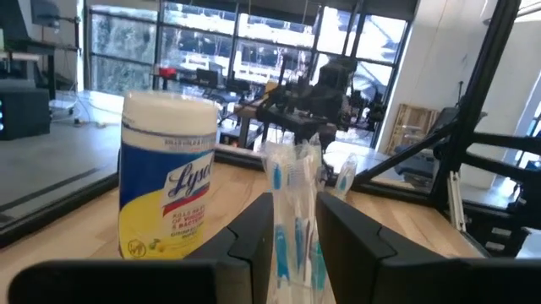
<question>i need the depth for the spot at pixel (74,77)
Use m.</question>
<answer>About 4.23 m.</answer>
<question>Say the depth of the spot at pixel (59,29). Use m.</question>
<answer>About 3.74 m.</answer>
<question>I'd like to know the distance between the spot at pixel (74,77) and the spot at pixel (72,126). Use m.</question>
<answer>About 1.15 m.</answer>
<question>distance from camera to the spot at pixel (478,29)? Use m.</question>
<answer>About 3.70 m.</answer>
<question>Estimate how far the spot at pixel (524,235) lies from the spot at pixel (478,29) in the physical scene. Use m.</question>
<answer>About 4.16 m.</answer>
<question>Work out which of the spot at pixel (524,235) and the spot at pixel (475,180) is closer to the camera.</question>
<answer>The spot at pixel (524,235).</answer>
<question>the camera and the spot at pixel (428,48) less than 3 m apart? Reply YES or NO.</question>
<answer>NO.</answer>
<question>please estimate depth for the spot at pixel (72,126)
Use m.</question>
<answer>About 3.58 m.</answer>
